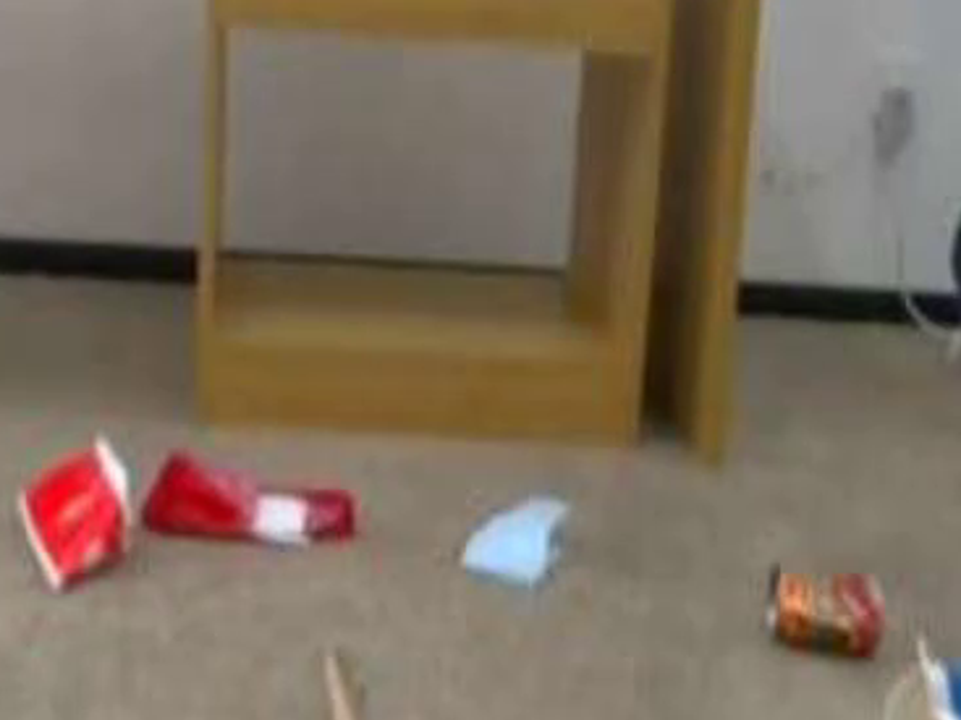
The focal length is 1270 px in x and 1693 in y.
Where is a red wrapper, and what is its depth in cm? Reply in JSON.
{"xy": [197, 498], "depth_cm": 130.5}
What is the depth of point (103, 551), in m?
1.223
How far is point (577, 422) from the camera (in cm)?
160.9
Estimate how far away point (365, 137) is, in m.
2.133
